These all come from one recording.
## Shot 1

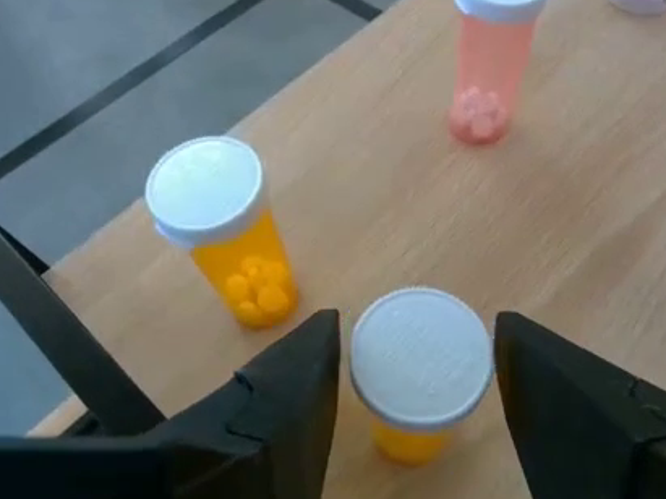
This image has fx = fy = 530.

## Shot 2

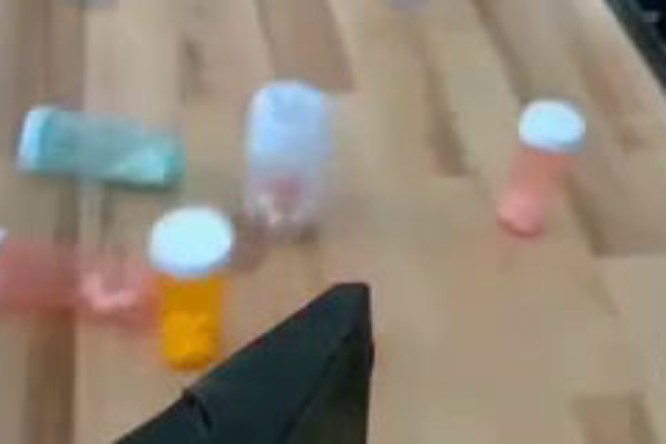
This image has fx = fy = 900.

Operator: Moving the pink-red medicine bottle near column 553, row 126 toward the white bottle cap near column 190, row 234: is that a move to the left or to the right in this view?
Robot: left
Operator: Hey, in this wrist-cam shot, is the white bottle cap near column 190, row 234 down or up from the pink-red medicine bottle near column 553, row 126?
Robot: down
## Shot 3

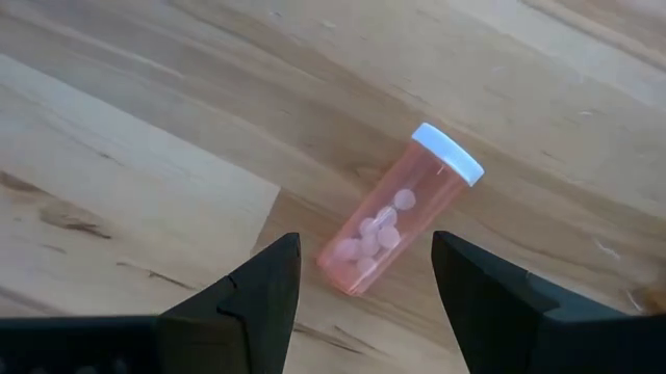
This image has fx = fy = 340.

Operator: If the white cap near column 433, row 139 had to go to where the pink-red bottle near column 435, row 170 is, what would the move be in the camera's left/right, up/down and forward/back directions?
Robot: right: 0.3 cm, down: 1.1 cm, forward: 0.7 cm
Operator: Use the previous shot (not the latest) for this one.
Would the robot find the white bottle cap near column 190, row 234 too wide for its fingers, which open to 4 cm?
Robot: no
